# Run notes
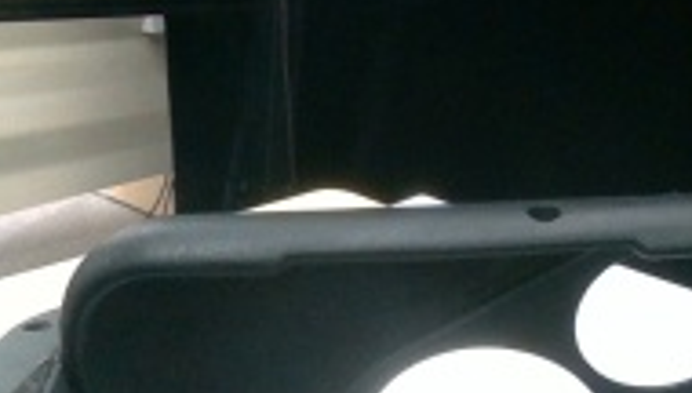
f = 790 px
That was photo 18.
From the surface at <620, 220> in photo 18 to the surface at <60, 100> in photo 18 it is 1.78 metres.
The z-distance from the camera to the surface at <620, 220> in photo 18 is 0.07 metres.
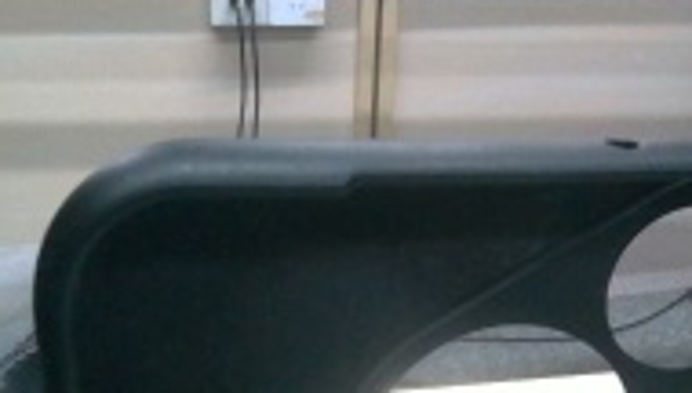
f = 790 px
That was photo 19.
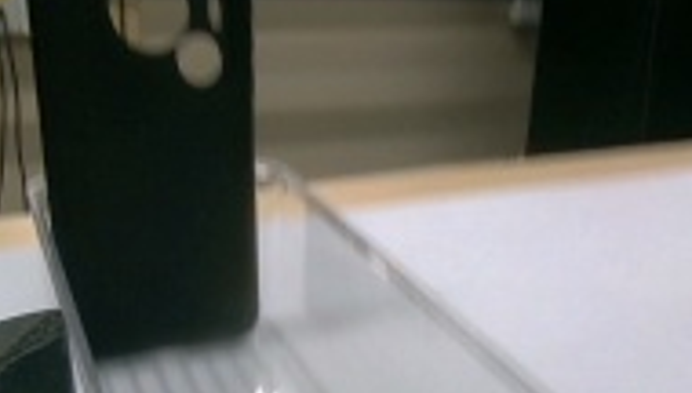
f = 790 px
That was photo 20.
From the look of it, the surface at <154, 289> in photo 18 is 0.08 metres from the camera.
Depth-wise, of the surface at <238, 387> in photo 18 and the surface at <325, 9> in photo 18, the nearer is the surface at <238, 387> in photo 18.
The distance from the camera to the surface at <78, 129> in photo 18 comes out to 1.78 metres.
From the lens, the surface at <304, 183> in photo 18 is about 1.69 metres away.
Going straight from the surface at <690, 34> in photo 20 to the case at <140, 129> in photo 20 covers 1.51 metres.
